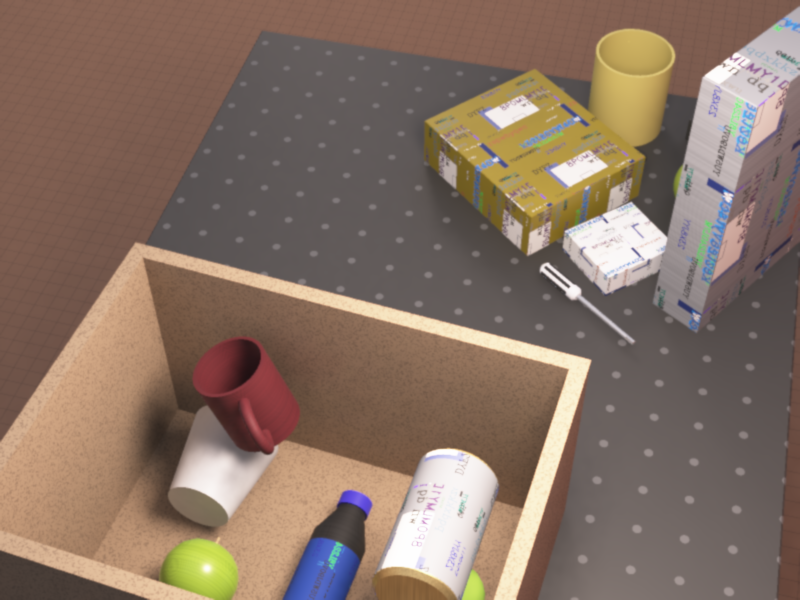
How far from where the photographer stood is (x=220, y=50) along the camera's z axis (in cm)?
260.4

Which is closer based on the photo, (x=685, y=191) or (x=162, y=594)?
(x=162, y=594)

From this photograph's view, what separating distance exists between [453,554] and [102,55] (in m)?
1.947

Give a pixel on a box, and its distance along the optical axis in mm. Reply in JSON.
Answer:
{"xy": [532, 160], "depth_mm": 1372}

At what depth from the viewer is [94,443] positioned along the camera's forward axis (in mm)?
1058

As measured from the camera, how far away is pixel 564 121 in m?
1.415

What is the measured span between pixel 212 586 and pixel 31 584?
0.176m

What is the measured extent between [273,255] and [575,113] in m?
0.382

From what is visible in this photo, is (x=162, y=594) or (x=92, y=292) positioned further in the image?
(x=92, y=292)

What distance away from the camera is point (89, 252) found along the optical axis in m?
2.221

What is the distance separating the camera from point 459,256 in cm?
136.0

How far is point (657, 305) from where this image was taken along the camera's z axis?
51.49 inches

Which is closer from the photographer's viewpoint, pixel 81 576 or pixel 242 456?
pixel 81 576

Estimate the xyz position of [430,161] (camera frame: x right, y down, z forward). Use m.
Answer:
(0.036, -0.161, 1.450)

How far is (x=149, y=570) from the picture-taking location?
1.105m

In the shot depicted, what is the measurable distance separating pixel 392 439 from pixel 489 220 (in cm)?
35.5

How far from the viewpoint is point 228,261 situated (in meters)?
1.357

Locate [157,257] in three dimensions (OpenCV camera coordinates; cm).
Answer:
(-20.6, -3.6, 105.9)
